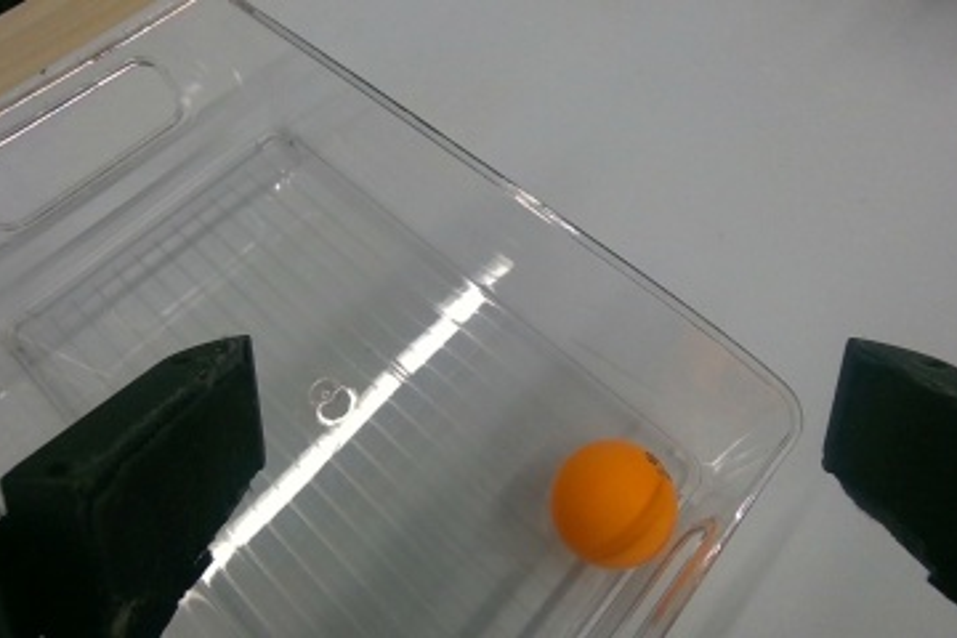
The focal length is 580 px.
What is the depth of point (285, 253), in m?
0.262
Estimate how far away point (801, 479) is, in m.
0.221
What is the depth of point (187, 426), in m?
0.068
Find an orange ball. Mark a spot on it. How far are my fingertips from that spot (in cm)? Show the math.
Where the fingertips would meet: pixel (541, 357), depth ~ 11.4 cm
Orange ball: pixel (615, 498), depth ~ 17.4 cm
Forward = object depth - fingertip depth = 17.4 - 11.4 = 6.0 cm
Right of the fingertips ~ 2.8 cm
Down from the fingertips ~ 4.7 cm
Straight-line distance = sqrt(forward**2 + right**2 + down**2) = sqrt(6.0**2 + 2.8**2 + 4.7**2) = 8.1 cm
